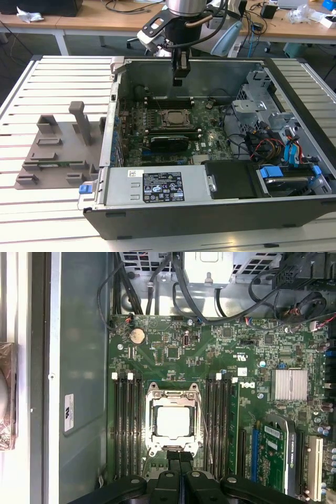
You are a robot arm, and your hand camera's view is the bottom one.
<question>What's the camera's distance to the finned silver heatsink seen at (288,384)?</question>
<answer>~28.2 centimetres.</answer>
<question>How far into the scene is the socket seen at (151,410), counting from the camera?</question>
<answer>~28.8 centimetres.</answer>
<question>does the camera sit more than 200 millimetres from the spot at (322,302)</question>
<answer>Yes.</answer>
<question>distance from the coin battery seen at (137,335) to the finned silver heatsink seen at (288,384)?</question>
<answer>~21.7 centimetres.</answer>
